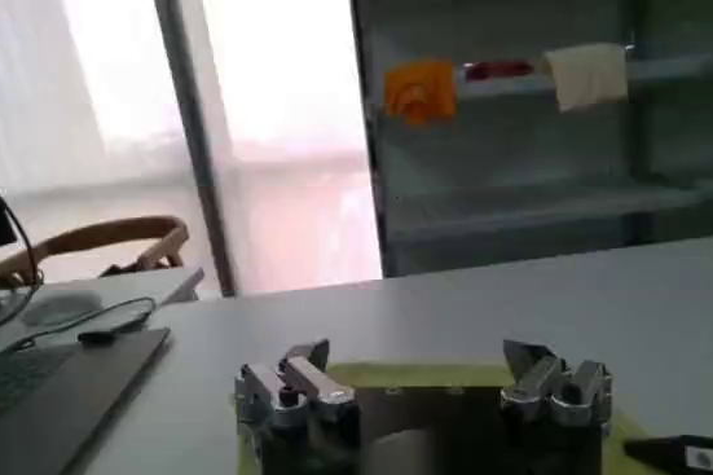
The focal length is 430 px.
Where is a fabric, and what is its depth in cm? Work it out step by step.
Location: (589, 69)
Endpoints: (555, 82), (625, 68)
Apparent size = sqrt((625 - 555)^2 + (82 - 68)^2) = 71 px
True size ≈ 18.9 cm
Depth = focal length * true size / apparent size = 430 * 18.9 / 71 = 114.5 cm
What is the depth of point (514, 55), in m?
1.46
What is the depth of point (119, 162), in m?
1.72
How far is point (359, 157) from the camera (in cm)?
168.7
